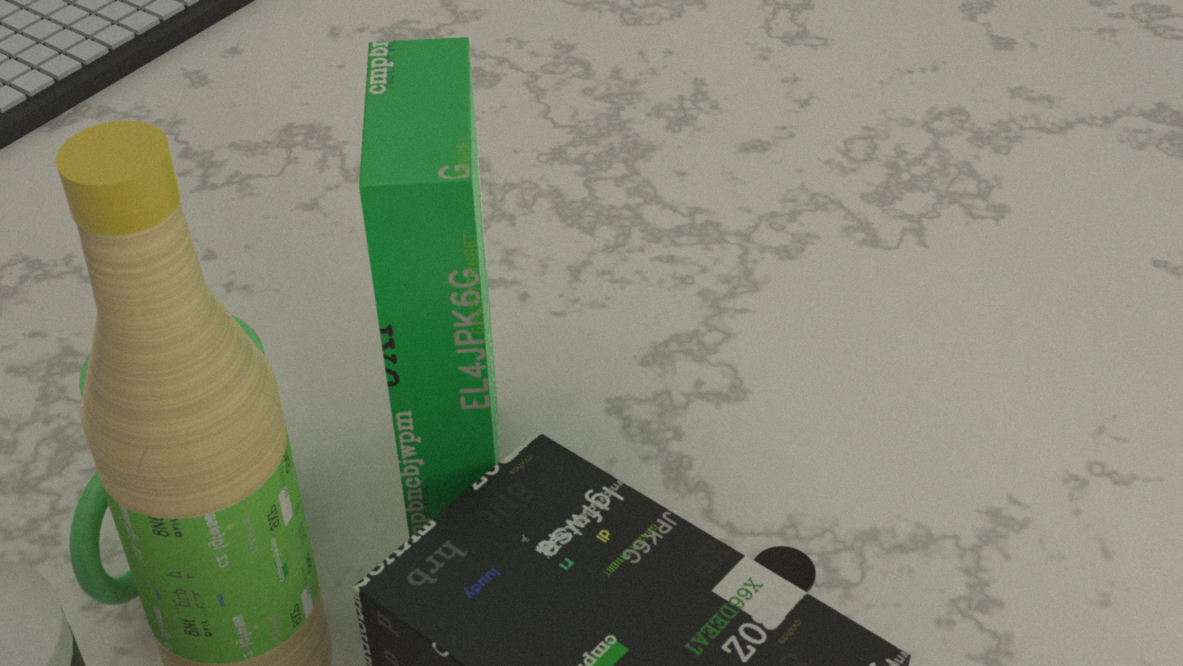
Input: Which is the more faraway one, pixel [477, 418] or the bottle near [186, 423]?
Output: Pixel [477, 418]
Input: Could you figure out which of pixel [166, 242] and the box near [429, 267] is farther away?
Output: The box near [429, 267]
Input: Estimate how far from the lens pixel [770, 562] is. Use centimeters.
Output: 60.1 cm
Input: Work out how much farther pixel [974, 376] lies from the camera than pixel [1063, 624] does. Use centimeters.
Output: 9.9 cm
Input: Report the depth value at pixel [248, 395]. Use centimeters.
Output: 46.6 cm
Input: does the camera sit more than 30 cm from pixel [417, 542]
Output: Yes
